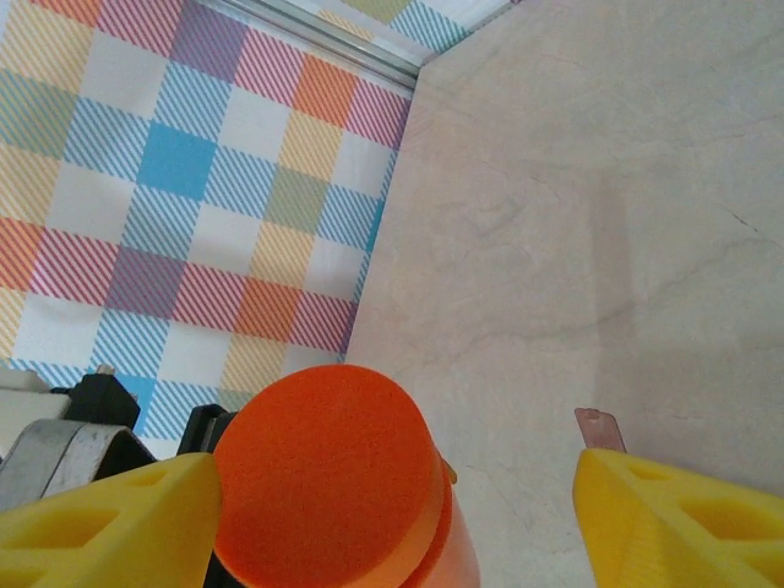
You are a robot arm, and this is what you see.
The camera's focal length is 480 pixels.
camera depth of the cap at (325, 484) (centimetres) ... 9
